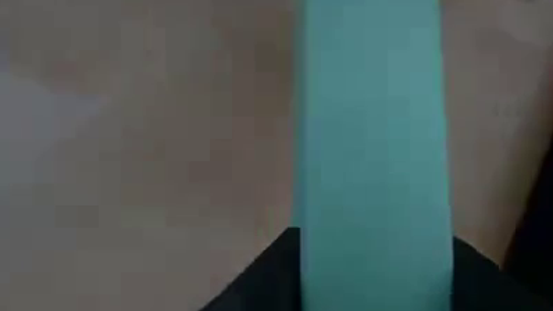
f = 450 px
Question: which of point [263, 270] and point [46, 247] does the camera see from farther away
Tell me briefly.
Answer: Point [46, 247] is further away.

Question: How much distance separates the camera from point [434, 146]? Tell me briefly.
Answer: Close to 0.077 m.

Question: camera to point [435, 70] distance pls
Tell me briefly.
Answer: Point [435, 70] sits about 0.081 m away.

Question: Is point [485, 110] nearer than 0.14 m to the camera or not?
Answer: Nope.

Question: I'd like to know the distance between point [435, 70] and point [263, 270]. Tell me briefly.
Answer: 0.048 m or so.

